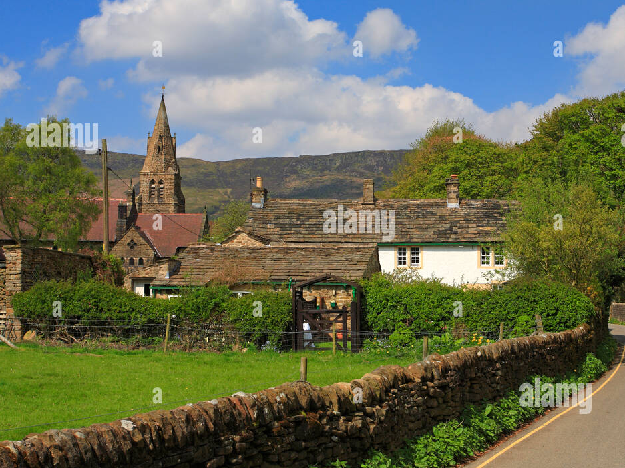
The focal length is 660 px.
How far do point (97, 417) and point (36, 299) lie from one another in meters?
18.9

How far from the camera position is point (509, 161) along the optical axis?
6645 cm

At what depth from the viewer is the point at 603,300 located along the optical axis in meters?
30.9

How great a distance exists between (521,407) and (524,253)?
16.0 m

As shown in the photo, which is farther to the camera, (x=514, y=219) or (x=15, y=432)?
(x=514, y=219)

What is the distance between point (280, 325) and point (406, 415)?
15727 mm

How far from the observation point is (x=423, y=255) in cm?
4573

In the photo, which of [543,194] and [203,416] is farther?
[543,194]

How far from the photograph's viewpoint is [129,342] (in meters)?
24.8

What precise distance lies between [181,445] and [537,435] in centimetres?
938

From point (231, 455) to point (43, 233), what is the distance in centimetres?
5335

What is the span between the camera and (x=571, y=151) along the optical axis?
51788 millimetres

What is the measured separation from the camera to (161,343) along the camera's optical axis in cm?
2473

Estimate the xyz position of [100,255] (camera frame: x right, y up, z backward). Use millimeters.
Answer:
(-10678, -1081, -34343)

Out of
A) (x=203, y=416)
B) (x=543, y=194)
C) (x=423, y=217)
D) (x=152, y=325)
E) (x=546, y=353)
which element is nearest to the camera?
(x=203, y=416)

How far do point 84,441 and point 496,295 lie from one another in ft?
77.1

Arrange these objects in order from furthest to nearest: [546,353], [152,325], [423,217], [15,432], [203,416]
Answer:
[423,217] → [152,325] → [546,353] → [15,432] → [203,416]

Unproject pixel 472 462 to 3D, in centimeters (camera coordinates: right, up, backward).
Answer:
(273, -390, -1105)

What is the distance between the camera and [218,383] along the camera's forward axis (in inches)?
600

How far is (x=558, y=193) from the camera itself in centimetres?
3181

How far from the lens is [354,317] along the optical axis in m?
27.2

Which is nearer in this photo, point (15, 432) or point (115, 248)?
point (15, 432)

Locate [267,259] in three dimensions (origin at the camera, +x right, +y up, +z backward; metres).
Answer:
(-2.21, -1.28, -33.09)
